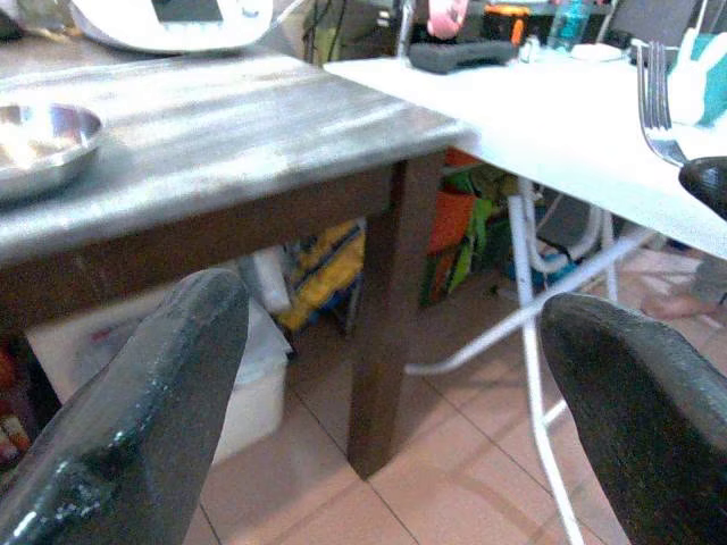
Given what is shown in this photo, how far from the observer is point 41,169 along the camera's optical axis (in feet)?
0.92

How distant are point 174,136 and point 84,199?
11.8cm

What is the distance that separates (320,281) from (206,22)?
18.83 inches

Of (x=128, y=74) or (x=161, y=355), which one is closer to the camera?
(x=161, y=355)

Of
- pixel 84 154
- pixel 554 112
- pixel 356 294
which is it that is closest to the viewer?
pixel 84 154

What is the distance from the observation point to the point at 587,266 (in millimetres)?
684

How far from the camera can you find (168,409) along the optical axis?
62mm

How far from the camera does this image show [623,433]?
73 mm

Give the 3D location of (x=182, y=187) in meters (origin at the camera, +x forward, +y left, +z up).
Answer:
(0.325, 0.131, 0.060)

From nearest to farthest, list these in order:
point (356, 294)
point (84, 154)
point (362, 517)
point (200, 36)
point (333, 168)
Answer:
point (84, 154), point (333, 168), point (200, 36), point (362, 517), point (356, 294)

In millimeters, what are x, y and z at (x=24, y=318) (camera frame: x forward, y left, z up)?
(312, 235, -32)

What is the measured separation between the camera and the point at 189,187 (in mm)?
326

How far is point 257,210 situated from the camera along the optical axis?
39.7 cm

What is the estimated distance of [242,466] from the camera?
2.939 ft

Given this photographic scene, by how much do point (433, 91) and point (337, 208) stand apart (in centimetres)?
24.1

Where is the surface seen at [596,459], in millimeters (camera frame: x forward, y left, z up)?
(82, -41, -34)

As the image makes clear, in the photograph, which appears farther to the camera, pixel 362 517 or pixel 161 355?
pixel 362 517

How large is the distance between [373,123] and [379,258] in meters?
0.18

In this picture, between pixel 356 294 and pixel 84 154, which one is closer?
pixel 84 154

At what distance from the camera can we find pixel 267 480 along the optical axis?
87.8 centimetres

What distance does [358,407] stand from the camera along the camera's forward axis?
2.616 ft

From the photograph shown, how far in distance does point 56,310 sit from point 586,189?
18.26 inches

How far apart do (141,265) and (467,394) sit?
0.89 meters
